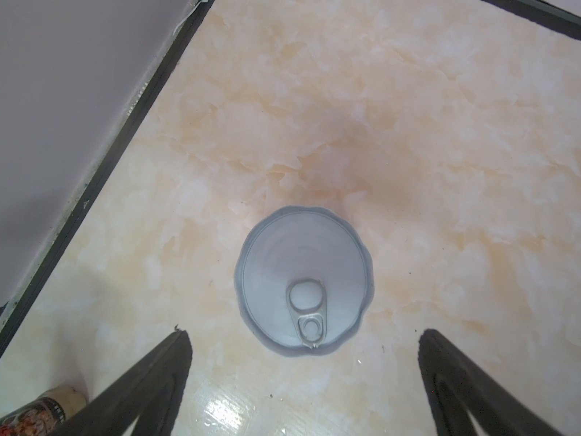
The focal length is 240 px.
depth from camera for pixel (x=244, y=173)
Round it.
Roughly 20 cm from the viewpoint.
Can you estimate how far pixel (x=110, y=391) is from pixel (x=244, y=173)? Round it.
Estimated: 16 cm.
Find the depth of pixel (x=80, y=105). Round it.
The camera is 24 cm from pixel (x=80, y=105).
Hey, which is nearer the camera, pixel (x=486, y=233) or pixel (x=110, y=391)?
It looks like pixel (x=110, y=391) is nearer.
What distance is pixel (x=418, y=69) from the camera at? Round it.
Approximately 20 cm.
I want to know how far pixel (x=458, y=204) is from the camera. Round it.
Maybe 18 cm.
So how far away from us is pixel (x=365, y=59) in this picture? Round it.
Close to 20 cm.
